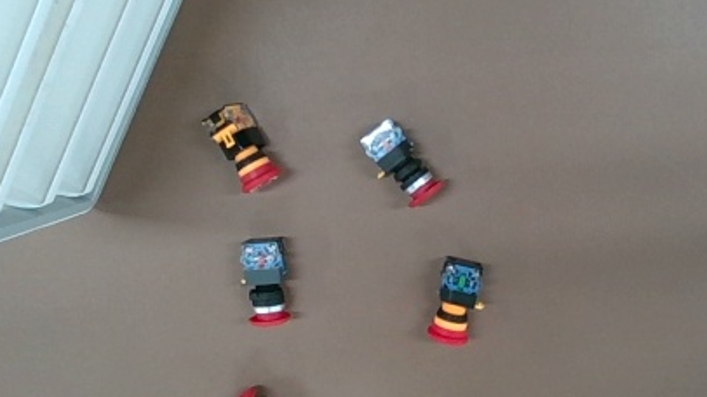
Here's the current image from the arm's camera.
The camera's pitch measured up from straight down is 10°.
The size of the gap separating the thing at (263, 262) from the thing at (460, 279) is 13cm.
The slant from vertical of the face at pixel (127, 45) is 1°.
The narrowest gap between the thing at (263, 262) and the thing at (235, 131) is 4cm.
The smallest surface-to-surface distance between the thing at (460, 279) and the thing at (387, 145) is 5cm.
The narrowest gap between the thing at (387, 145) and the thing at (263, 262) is 11cm.
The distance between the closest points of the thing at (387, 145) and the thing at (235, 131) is 8cm.
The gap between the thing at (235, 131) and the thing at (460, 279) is 17cm.
